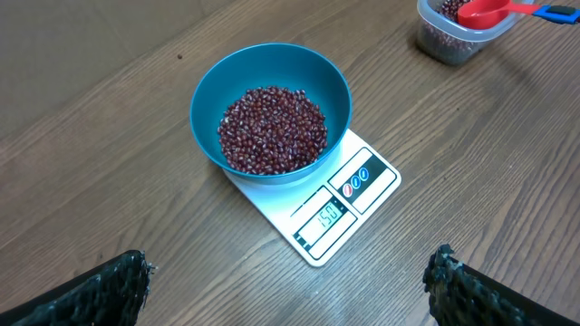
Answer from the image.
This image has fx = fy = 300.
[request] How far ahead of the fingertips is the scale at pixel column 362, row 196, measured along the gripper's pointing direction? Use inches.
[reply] 8.7 in.
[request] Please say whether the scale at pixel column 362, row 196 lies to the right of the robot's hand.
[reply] Yes.
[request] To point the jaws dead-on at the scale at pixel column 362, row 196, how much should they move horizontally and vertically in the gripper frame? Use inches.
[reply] Right 3.3 in / down 4.4 in.
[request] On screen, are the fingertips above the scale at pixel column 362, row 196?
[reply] No.
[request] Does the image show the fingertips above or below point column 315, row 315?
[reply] Above.
